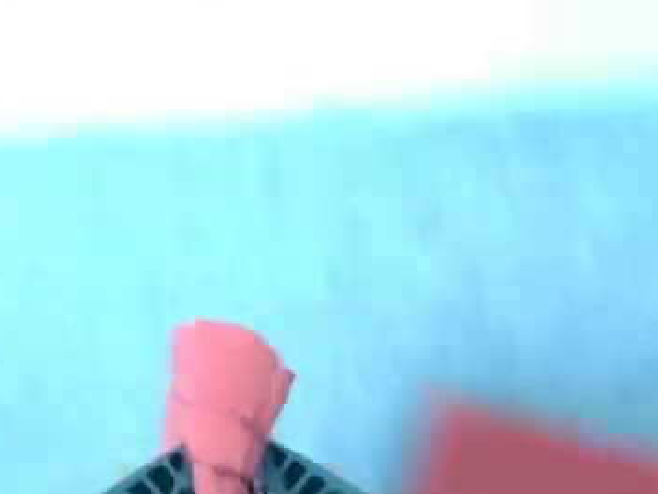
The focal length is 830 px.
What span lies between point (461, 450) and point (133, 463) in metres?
0.163

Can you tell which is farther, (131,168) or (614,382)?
(131,168)

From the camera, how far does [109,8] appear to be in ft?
1.557

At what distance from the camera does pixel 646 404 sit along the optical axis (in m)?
0.393

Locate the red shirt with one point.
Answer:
(225, 428)

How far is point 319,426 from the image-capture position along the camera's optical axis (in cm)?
40.7

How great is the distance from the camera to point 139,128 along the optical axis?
21.27 inches

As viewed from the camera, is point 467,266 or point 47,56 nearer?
point 467,266

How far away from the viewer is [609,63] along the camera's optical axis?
0.497 metres

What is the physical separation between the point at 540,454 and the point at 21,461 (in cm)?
26.1

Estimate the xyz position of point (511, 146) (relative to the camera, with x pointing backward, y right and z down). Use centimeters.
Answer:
(-49.1, 10.4, -5.7)

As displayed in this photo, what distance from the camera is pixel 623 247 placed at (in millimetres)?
443

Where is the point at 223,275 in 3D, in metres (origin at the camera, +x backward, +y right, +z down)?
(-0.468, -0.059, 0.016)

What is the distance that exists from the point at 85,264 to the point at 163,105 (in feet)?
0.379

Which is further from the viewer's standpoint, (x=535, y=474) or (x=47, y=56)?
(x=47, y=56)

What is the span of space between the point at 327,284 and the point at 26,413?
0.177 meters

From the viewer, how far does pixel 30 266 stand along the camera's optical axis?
1.613ft

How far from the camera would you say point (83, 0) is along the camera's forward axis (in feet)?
1.545
